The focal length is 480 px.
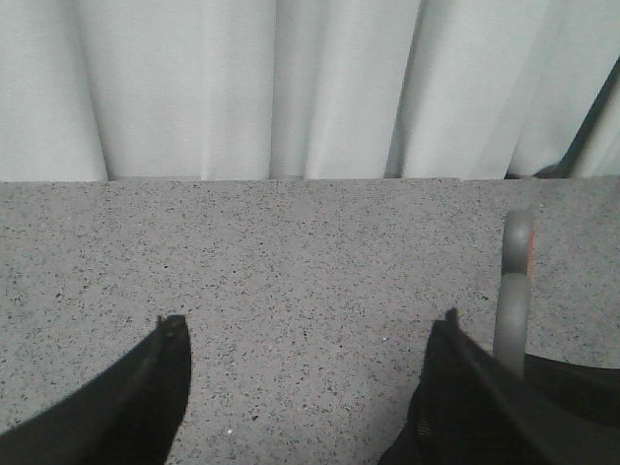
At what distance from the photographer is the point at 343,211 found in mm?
494

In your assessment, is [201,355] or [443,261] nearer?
[201,355]

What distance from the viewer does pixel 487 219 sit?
1.708 feet

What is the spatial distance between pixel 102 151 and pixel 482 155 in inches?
15.56

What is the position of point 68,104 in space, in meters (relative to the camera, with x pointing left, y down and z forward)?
(0.202, -0.107, 0.407)

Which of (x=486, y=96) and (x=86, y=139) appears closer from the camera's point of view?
(x=86, y=139)

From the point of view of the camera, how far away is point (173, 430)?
0.104m

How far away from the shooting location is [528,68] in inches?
18.03

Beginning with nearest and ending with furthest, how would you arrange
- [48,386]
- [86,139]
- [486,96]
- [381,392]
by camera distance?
[48,386]
[381,392]
[86,139]
[486,96]

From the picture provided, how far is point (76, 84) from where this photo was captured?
0.403m

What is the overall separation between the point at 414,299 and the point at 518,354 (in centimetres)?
28.1

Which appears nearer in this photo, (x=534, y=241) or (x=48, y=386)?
(x=48, y=386)

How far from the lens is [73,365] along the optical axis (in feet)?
1.119

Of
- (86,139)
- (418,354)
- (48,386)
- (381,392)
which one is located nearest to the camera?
(48,386)

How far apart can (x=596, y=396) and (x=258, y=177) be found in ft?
1.154

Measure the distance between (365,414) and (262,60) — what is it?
0.288 meters

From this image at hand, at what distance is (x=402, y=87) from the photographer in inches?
18.64

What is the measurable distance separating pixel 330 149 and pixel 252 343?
21.8cm

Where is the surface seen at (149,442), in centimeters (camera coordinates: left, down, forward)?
(2.9, 3.7, 8.9)

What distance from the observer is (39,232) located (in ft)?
1.358

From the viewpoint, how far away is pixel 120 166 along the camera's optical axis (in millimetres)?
494

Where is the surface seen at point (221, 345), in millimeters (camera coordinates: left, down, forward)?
(66, 84, 369)

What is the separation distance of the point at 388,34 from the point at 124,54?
8.99 inches
